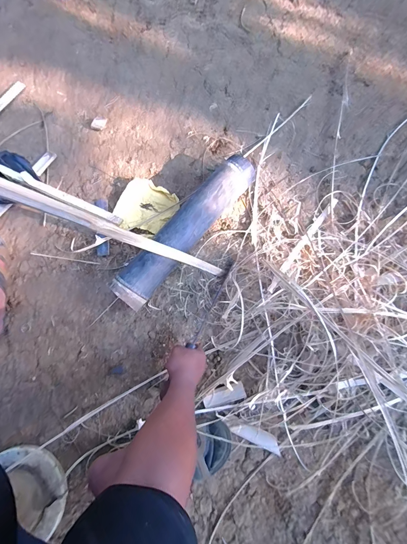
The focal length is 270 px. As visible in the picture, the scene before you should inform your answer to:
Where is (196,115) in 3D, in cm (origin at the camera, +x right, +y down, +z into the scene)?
(-2.2, -49.4, 85.6)

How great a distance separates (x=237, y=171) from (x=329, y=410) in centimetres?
59.6

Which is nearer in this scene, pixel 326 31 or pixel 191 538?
pixel 191 538

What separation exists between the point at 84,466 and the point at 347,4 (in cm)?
171.5

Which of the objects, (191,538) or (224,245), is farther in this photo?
(224,245)

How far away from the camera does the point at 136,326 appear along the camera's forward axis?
68.4cm

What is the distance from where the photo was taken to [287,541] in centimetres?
56.2

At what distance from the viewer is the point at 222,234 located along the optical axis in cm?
74.9

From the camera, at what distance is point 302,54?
37.74 inches

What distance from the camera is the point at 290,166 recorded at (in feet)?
2.661

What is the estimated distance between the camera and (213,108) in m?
0.864

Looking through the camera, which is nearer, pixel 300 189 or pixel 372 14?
pixel 300 189

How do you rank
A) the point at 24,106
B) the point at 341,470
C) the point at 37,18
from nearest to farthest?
the point at 341,470, the point at 24,106, the point at 37,18

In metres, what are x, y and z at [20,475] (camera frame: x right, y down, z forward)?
(-0.364, 0.404, 0.539)

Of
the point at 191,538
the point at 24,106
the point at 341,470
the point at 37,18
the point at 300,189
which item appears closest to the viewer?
the point at 191,538

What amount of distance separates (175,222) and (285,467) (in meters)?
0.608

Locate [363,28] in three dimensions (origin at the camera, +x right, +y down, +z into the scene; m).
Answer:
(0.595, -0.907, 1.009)

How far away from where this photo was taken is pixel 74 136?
851 mm

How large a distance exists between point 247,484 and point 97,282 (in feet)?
1.936

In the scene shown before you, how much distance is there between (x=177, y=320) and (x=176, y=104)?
0.686 m

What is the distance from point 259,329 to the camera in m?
0.669

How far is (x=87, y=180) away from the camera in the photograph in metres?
0.800

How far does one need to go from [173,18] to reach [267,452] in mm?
1414
